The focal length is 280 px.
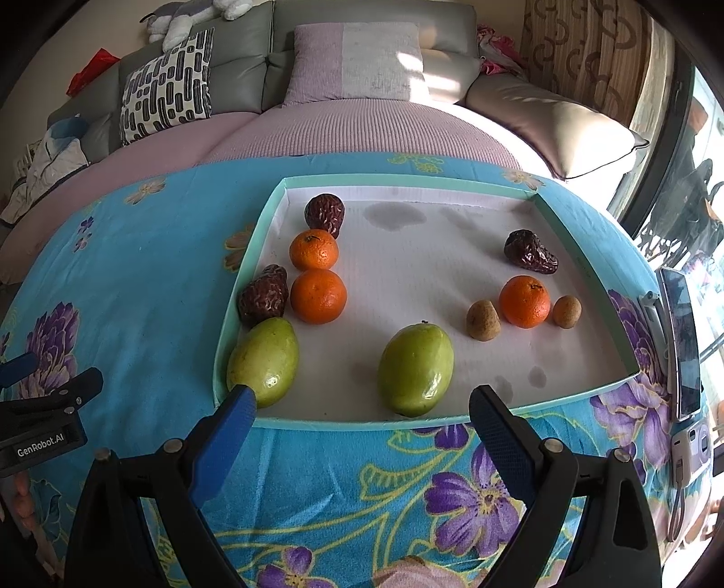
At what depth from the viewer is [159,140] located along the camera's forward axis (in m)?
0.521

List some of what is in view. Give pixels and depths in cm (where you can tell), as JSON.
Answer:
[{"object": "phone", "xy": [681, 344]}, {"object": "tray", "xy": [584, 272], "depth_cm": 19.8}, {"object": "date", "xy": [325, 214], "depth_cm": 21.8}, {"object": "sofa", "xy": [362, 118], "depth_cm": 45.1}, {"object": "green mango", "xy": [264, 361], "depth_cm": 13.2}, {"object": "small brown fruit", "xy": [483, 320], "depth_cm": 16.5}]

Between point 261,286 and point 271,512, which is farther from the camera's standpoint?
point 261,286

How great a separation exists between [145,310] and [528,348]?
0.312 m

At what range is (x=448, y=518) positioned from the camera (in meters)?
0.112

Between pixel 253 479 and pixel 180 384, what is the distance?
0.082m

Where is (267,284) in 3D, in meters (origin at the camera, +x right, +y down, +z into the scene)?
(-0.058, -0.017, 0.166)

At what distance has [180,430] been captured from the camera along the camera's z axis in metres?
0.136

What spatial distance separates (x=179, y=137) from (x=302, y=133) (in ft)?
1.382

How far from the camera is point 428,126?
437mm

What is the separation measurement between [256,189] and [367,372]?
263 mm

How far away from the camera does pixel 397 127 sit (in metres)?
0.429

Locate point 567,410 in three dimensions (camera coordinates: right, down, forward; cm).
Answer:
(14.5, 7.0, 14.5)

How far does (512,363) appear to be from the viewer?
167 mm

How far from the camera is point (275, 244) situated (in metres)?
0.232

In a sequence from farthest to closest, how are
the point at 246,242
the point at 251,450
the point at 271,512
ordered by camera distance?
the point at 246,242 > the point at 251,450 > the point at 271,512

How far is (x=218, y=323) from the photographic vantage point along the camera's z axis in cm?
18.5

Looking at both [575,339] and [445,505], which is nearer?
[445,505]
